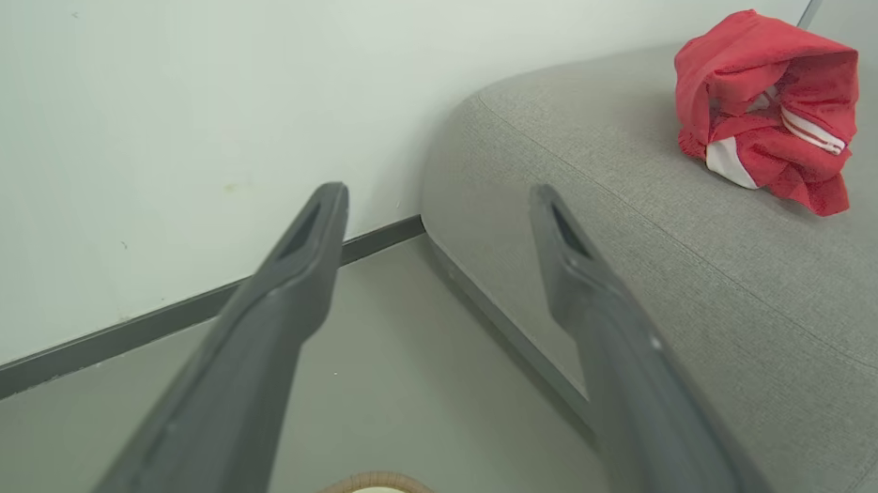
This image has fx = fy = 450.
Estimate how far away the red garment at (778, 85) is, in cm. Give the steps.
Physical size: about 15.3 cm
Edge pixels: (741, 185), (800, 29)
Apparent size = sqrt((800 - 741)^2 + (185 - 29)^2) = 167 px
Distance from the camera = focal length * physical size / apparent size = 450 * 15.3 / 167 = 41.2 cm
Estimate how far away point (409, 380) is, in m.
0.612
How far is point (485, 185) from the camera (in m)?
0.559
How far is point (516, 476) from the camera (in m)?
0.538
